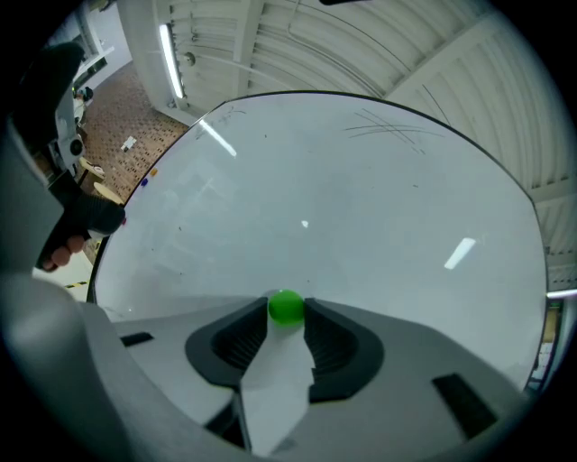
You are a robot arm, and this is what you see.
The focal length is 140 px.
Which is the more faraway one, the spot at pixel 319,189 or the spot at pixel 209,149?
The more distant is the spot at pixel 209,149.
What is the distance between the camera and the spot at pixel 343,228? No need to be exact.
Estimated at 0.12 meters.
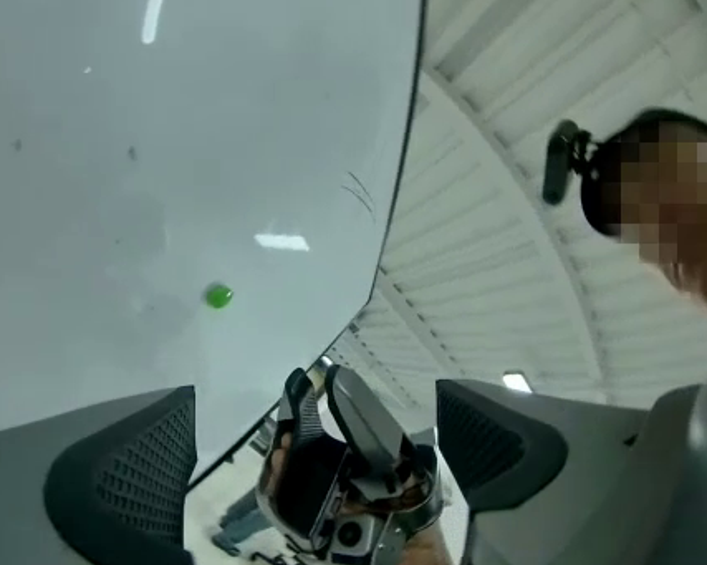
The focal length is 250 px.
Which is the more faraway one, the spot at pixel 447,352 or the spot at pixel 499,317?
The more distant is the spot at pixel 447,352.
What is the distance between the camera and the spot at pixel 361,315? No need to be exact.
Estimated at 3.84 meters.
